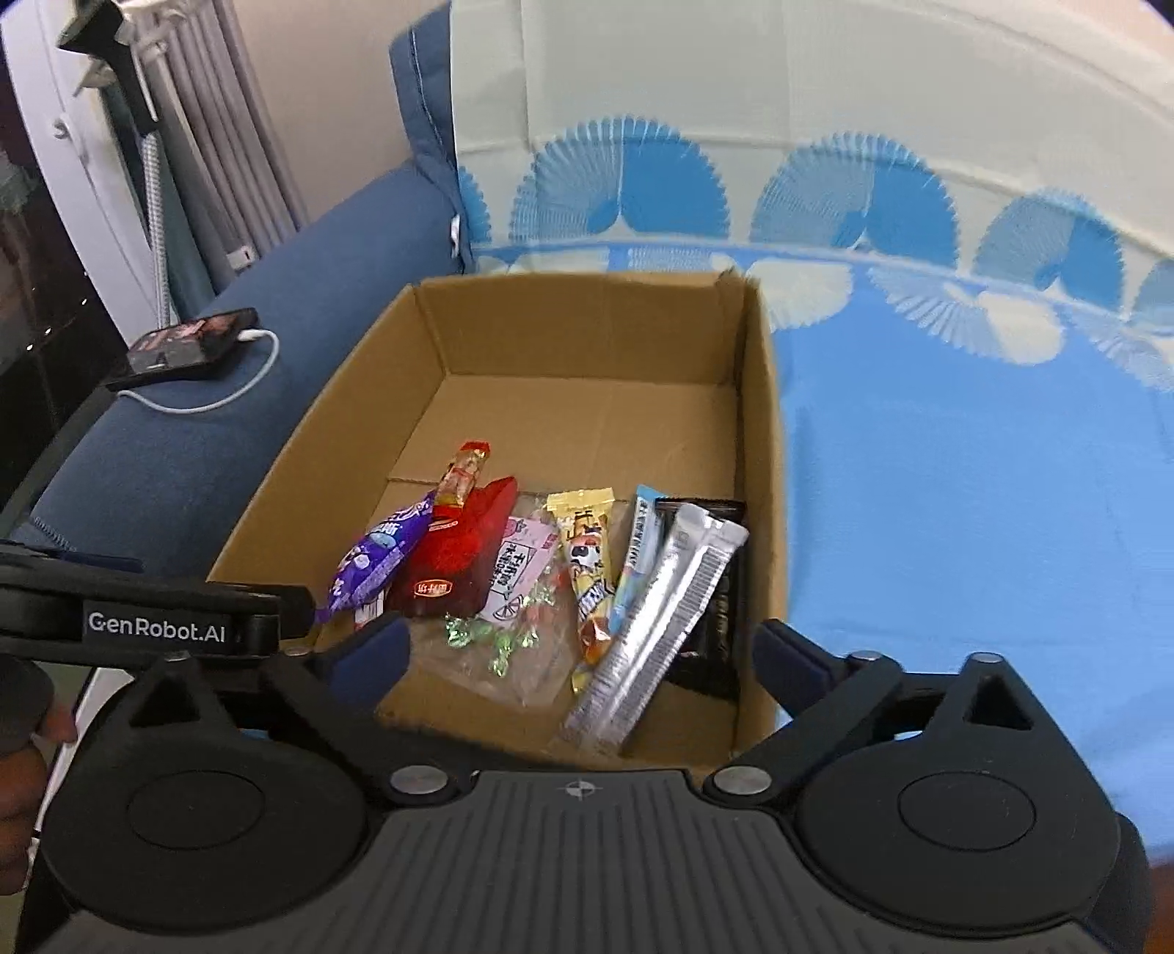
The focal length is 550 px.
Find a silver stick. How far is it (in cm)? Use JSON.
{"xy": [661, 623], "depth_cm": 27.1}
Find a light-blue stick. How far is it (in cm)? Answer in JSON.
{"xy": [637, 558], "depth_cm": 31.6}
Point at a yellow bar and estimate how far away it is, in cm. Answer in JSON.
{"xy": [587, 564], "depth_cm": 30.2}
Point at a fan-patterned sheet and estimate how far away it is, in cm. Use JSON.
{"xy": [953, 476], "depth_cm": 37.3}
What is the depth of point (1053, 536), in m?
0.32
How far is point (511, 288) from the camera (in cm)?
41.7
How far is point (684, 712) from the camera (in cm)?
27.4
